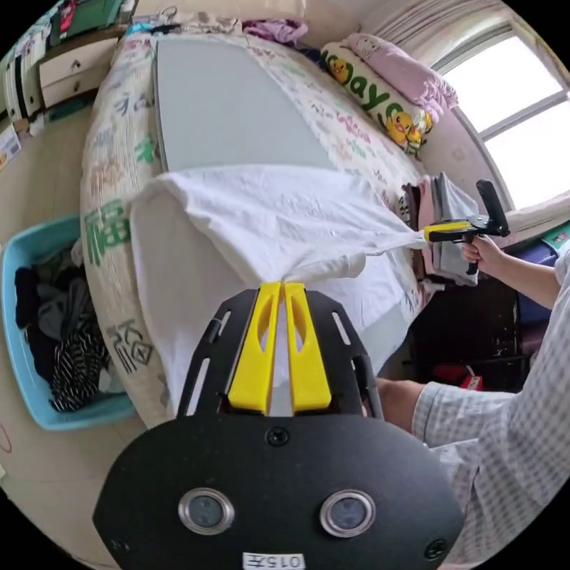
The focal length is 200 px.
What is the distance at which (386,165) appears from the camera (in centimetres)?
79.7

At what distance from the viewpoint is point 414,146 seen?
3.618ft

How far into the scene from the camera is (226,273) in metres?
0.309

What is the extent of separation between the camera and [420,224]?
65.6 centimetres

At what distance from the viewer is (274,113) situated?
18.91 inches

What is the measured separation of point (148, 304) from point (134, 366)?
0.097 metres

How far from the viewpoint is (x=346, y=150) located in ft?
2.082

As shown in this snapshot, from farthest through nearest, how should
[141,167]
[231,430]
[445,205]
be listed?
1. [445,205]
2. [141,167]
3. [231,430]

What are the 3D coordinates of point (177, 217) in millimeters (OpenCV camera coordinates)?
(-182, -113, 297)

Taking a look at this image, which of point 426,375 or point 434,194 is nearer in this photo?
point 434,194

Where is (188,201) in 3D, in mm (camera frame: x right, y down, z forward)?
(-157, -135, 285)

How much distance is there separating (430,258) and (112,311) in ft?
3.009

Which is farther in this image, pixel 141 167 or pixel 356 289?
pixel 356 289

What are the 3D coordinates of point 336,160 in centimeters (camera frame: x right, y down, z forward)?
(17.4, -41.4, 57.5)

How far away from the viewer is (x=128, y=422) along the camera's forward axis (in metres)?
0.225

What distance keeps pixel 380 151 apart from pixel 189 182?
0.976 metres

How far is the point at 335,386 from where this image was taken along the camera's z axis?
6.6 cm

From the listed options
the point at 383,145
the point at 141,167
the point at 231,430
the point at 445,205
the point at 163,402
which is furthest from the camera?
the point at 383,145

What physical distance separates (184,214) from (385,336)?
0.525m

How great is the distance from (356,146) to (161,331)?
3.012 ft

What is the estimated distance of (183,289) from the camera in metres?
0.283

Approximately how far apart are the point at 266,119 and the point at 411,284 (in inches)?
28.22

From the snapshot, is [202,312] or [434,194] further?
[434,194]
